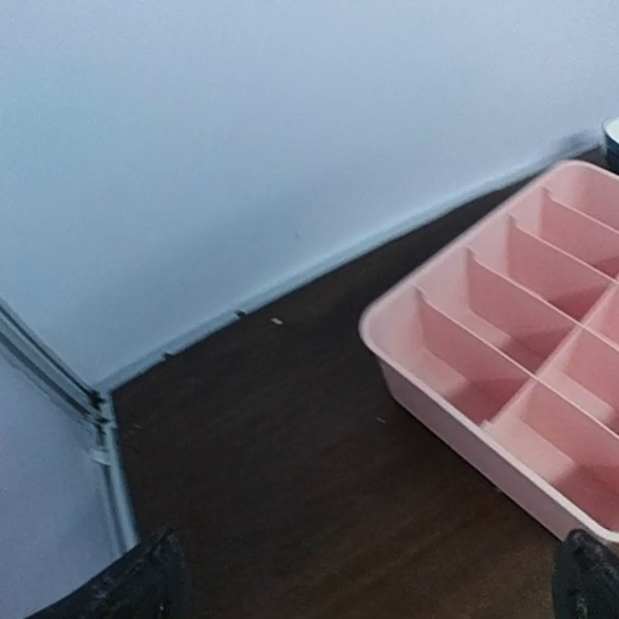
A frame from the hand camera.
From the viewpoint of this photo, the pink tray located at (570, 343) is 300 mm away.
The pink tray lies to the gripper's right.
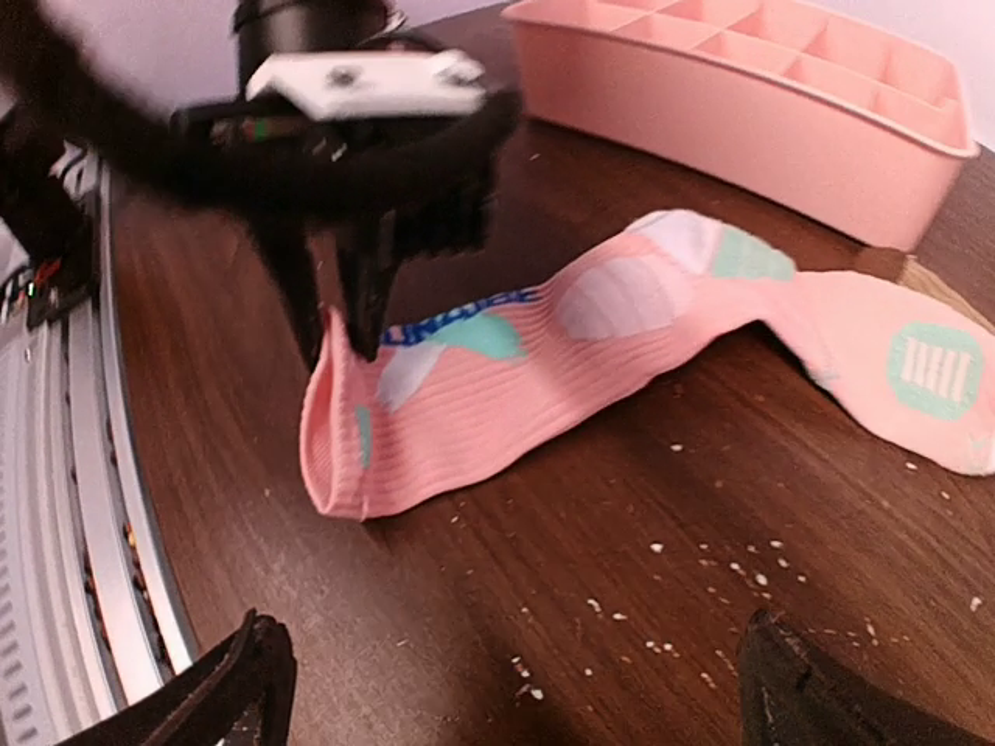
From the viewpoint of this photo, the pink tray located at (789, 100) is 221 mm away.
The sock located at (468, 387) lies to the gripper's left.
